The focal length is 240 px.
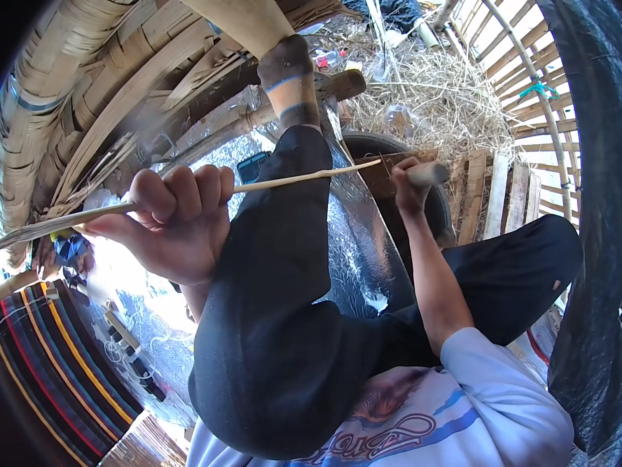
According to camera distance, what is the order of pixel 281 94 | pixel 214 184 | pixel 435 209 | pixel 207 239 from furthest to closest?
pixel 435 209, pixel 281 94, pixel 207 239, pixel 214 184

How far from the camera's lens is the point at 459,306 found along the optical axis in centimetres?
31.1

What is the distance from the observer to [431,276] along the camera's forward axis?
1.145 ft

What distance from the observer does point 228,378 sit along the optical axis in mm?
112

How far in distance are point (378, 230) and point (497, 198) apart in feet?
1.692

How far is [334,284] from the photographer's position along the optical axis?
520 mm

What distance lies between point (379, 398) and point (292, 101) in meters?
0.460

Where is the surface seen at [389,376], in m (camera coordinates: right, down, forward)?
(0.104, 0.205, 0.281)

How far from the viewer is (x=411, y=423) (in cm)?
18.3

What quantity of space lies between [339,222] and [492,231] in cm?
57.7

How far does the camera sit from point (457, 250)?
20.29 inches

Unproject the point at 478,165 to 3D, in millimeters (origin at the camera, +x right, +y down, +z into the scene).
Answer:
(573, -238, 656)

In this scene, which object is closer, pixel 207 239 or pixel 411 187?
pixel 207 239

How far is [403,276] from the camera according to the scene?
500mm

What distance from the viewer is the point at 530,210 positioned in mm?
631

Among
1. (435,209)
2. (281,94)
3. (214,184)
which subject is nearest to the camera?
(214,184)

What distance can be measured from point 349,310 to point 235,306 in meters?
0.432

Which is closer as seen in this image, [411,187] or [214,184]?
[214,184]

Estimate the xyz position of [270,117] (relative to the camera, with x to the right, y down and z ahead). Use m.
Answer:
(-0.093, -0.243, 0.460)

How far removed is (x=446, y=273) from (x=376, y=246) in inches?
6.75

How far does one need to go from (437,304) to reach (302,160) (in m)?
0.299

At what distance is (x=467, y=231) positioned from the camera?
0.694 meters
